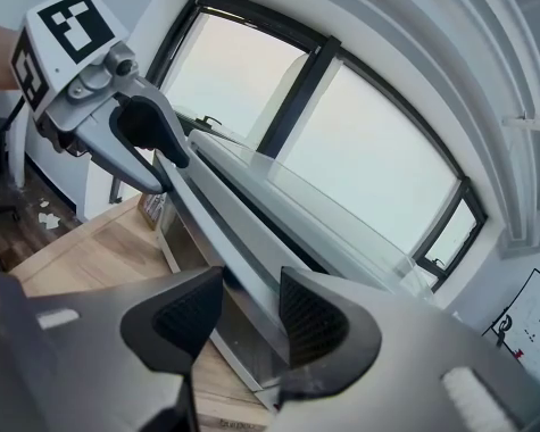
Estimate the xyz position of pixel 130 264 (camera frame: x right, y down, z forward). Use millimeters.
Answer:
(-261, 104, 266)

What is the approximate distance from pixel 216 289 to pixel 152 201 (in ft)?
1.294

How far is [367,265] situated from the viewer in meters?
0.138

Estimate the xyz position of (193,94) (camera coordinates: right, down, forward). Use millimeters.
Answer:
(-475, -753, 836)

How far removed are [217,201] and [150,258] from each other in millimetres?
280

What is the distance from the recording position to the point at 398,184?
3.771 ft

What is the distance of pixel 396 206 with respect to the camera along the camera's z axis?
4.026ft

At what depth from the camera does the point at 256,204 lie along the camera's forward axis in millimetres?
179

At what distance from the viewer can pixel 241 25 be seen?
63.7 centimetres

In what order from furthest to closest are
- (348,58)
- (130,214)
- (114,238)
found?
(348,58)
(130,214)
(114,238)

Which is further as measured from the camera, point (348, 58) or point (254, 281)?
point (348, 58)

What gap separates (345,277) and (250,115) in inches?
41.09

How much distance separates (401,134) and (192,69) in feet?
4.941

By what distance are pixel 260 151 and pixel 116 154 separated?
93.4cm

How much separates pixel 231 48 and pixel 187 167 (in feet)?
3.602

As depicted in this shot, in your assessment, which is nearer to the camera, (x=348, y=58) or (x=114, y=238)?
(x=114, y=238)

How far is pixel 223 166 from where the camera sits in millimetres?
200

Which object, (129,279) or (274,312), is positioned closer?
(274,312)

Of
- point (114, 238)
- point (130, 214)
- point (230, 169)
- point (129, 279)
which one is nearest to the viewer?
point (230, 169)

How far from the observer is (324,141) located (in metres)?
0.996

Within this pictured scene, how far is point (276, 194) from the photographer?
16.8cm

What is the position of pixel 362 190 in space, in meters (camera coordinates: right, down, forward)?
(0.663, -0.165, 1.155)

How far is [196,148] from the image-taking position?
243 mm
